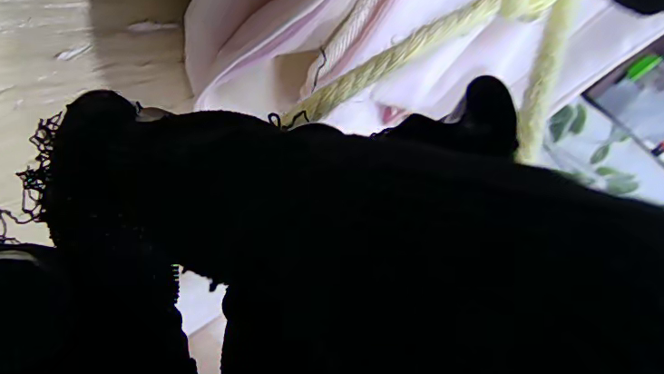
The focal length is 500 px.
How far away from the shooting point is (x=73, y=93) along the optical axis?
0.20m

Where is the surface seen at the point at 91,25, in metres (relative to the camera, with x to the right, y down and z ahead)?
(-0.094, -0.063, 0.178)

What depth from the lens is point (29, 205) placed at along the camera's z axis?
0.25 meters

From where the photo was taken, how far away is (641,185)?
42.82 inches

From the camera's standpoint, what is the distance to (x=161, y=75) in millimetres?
235

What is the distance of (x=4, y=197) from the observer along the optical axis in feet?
0.75

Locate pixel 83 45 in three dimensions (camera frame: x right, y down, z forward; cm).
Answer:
(-10.0, -5.7, 18.3)

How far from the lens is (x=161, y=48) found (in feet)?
0.71

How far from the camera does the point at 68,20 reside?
0.17m

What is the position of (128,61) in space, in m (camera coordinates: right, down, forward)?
(-0.092, -0.057, 0.209)

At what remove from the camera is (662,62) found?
9.288ft

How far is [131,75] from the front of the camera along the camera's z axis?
0.22 meters

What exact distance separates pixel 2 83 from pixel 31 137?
0.04 m
